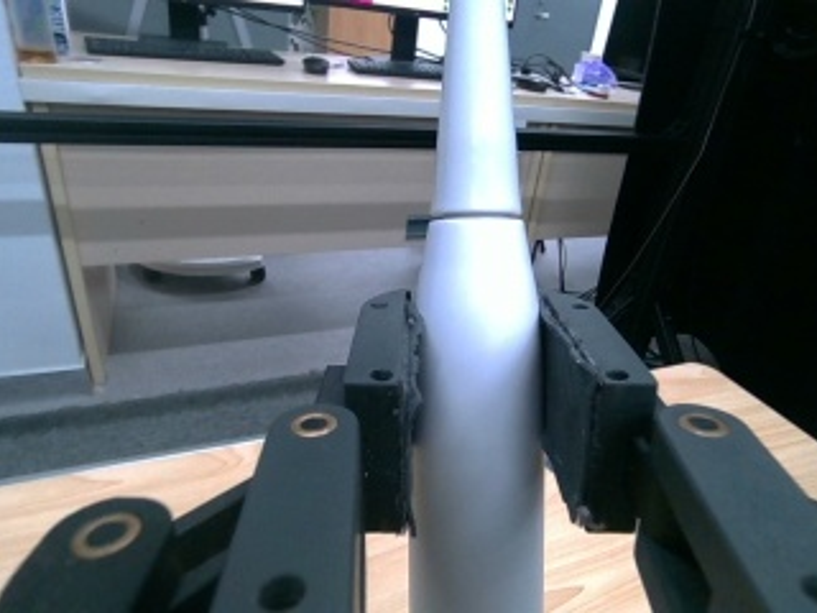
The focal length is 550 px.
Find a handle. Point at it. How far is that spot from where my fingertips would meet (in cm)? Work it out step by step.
Where the fingertips would meet: pixel (467, 338), depth: about 11.2 cm
Handle: pixel (476, 422), depth: about 9.3 cm
Forward = object depth - fingertip depth = 9.3 - 11.2 = -1.9 cm
Right of the fingertips: about 0.0 cm
Down from the fingertips: about 1.3 cm
Distance = sqrt(forward^2 + right^2 + down^2) = sqrt((-1.9)^2 + 0.0^2 + 1.3^2) = 2.3 cm
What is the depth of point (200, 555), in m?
0.065
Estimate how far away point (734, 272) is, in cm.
135.5
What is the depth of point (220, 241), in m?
1.281
